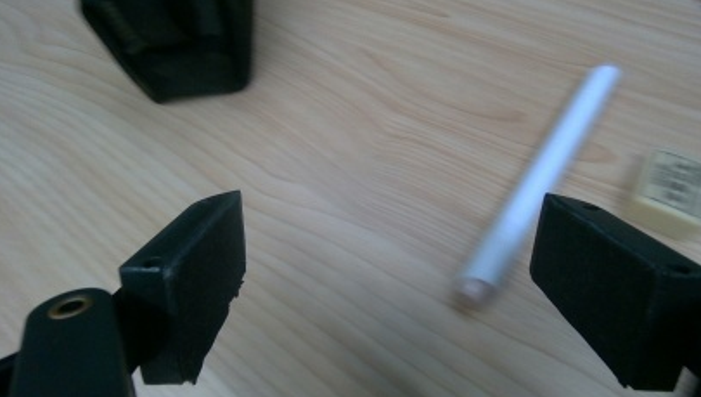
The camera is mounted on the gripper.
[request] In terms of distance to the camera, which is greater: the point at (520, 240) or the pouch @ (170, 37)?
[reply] the pouch @ (170, 37)
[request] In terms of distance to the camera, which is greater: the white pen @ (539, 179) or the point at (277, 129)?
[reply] the point at (277, 129)
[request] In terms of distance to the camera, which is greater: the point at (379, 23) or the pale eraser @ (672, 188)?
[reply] the point at (379, 23)
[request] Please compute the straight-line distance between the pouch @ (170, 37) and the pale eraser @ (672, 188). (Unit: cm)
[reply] about 22 cm
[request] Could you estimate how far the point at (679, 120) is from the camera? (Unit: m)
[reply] about 0.18 m
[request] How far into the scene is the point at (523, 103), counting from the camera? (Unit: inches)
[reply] about 7 in
